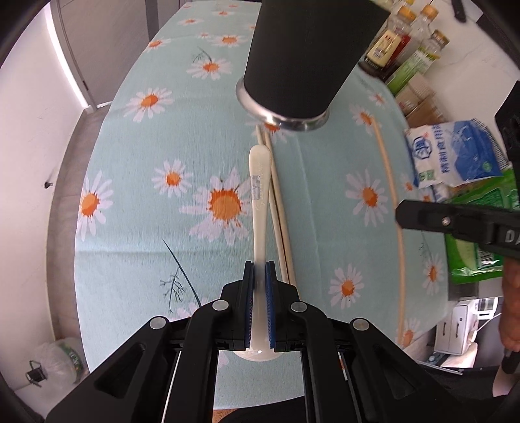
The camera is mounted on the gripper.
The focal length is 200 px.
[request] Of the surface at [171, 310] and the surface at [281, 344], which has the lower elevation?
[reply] The surface at [171, 310].
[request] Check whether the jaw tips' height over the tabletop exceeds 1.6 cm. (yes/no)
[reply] Yes.
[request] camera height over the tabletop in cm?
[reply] 16.0 cm.
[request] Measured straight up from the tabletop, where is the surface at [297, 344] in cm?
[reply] 8.7 cm.
